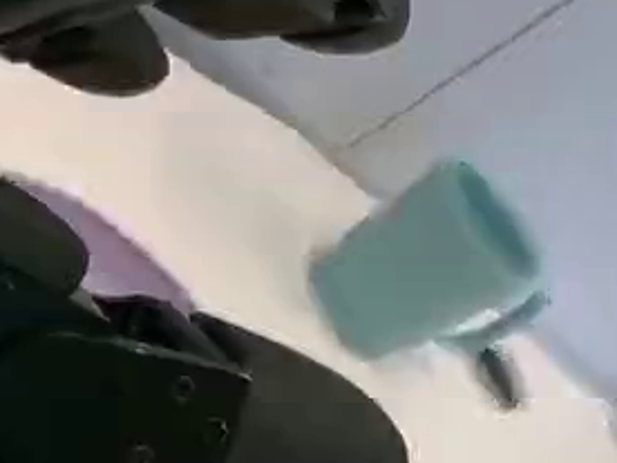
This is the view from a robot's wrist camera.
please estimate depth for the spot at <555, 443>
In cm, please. about 56.0 centimeters
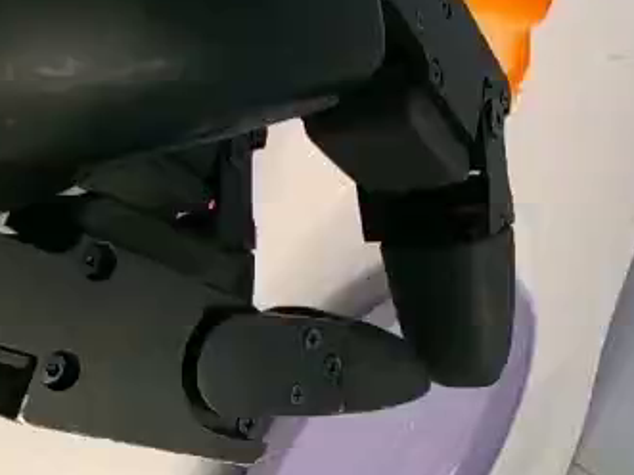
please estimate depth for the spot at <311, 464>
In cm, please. about 31.7 centimeters
